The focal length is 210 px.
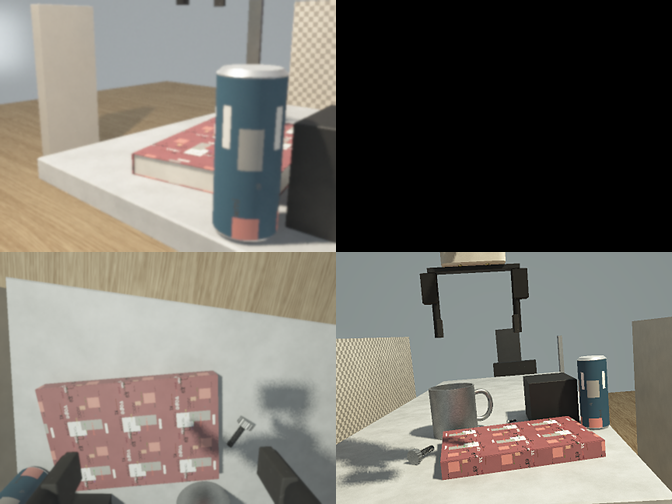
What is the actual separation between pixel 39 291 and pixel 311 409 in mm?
409

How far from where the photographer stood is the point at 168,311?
273mm

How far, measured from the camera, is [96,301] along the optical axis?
26.7cm

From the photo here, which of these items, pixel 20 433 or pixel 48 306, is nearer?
pixel 48 306

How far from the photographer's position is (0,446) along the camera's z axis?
77.1 cm

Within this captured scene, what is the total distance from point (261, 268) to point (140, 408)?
3.257 feet

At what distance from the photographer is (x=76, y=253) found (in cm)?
92.8

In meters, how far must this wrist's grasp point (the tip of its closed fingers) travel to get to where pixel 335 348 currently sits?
0.307

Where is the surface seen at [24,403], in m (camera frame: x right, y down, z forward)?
(-0.204, 0.036, 0.299)

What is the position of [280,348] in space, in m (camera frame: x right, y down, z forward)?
(0.155, -0.040, 0.290)

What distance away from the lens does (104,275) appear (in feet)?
3.133

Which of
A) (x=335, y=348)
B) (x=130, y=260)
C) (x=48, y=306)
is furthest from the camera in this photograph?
(x=130, y=260)

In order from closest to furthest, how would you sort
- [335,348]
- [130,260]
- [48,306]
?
1. [48,306]
2. [335,348]
3. [130,260]

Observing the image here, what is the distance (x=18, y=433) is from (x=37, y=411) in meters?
0.049

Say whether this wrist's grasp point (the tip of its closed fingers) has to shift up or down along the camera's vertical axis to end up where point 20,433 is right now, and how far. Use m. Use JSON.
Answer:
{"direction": "down", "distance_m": 0.038}

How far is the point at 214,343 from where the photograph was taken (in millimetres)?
285

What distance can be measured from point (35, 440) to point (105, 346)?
18.2 centimetres

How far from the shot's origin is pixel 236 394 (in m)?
0.306

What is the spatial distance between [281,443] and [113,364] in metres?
0.284

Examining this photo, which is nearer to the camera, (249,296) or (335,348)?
(335,348)

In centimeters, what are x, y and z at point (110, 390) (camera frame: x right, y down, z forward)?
(-7.4, 1.6, 27.1)

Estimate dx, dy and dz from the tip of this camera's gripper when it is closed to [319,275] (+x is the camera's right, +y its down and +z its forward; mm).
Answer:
(710, -522, 872)

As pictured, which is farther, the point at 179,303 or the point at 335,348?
the point at 335,348

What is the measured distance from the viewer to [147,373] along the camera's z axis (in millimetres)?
294

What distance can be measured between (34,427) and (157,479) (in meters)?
0.197

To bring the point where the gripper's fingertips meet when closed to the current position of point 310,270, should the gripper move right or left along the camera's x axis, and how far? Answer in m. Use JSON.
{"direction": "right", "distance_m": 0.662}

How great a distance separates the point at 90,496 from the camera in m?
0.335
